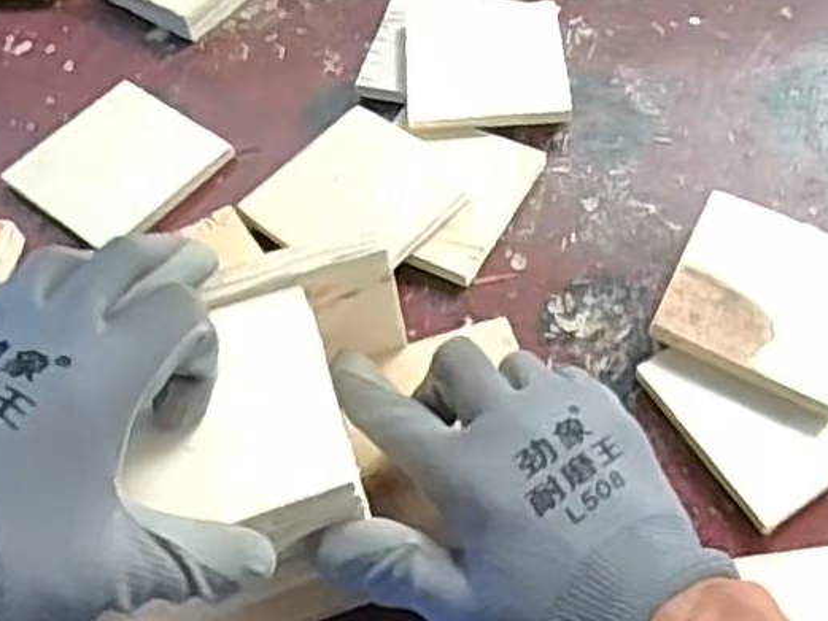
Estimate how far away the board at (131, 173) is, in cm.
54.8
